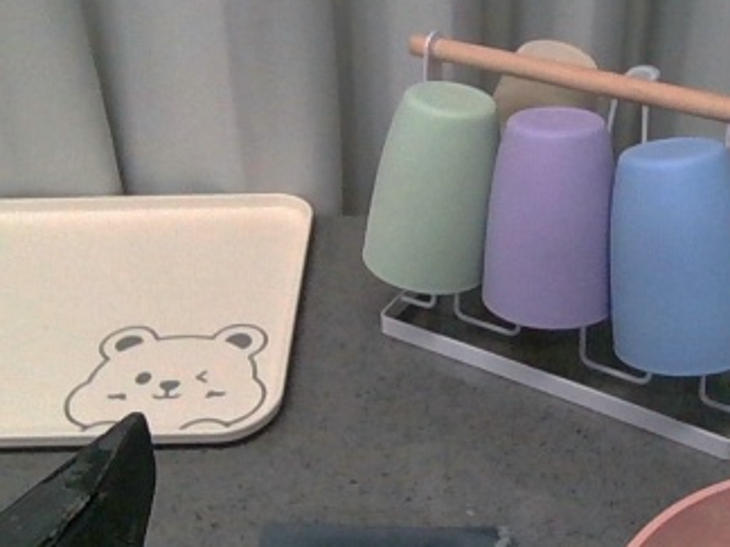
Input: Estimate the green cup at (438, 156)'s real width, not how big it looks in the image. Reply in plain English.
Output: I'd put it at 6.4 centimetres.
